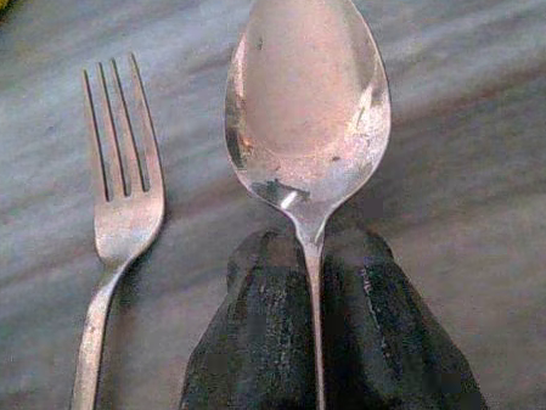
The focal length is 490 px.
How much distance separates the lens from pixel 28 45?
263 millimetres

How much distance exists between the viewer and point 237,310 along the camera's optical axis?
0.231ft

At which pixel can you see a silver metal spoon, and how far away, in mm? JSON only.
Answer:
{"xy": [305, 90], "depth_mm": 118}

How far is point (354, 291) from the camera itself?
0.075m

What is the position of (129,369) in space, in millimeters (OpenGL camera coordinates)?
(-32, -36, -106)

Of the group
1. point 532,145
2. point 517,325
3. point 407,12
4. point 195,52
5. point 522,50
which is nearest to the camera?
point 517,325

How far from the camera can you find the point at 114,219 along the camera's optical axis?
13.9cm

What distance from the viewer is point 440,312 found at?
0.303 feet

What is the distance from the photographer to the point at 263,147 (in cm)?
11.8

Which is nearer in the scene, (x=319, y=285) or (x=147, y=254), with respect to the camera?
(x=319, y=285)

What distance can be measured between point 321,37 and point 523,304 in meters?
0.074

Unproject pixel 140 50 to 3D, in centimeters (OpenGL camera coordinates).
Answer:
(-5.7, 6.6, -21.4)

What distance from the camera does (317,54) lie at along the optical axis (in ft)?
0.392

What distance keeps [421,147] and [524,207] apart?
29 mm

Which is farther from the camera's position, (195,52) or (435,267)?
(195,52)

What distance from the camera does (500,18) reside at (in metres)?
0.148

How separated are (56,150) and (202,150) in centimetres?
6.4

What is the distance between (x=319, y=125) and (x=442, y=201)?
3.3cm
